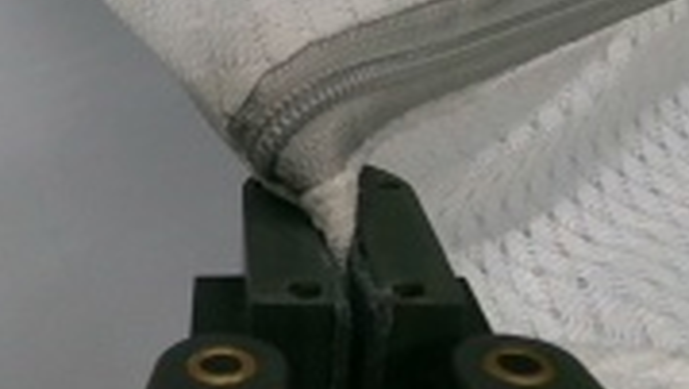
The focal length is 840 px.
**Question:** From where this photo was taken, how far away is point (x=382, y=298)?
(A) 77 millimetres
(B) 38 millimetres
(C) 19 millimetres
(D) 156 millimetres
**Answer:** A

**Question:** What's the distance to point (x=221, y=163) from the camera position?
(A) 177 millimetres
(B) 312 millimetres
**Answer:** A

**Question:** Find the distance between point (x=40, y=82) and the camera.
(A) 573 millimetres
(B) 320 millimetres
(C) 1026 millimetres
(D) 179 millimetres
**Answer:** D

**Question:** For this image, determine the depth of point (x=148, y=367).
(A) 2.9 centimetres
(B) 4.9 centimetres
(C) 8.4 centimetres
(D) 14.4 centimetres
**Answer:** D

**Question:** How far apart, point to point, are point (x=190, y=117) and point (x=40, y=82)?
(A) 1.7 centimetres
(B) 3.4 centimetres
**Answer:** B

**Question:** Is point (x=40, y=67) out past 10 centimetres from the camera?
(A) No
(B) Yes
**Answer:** B

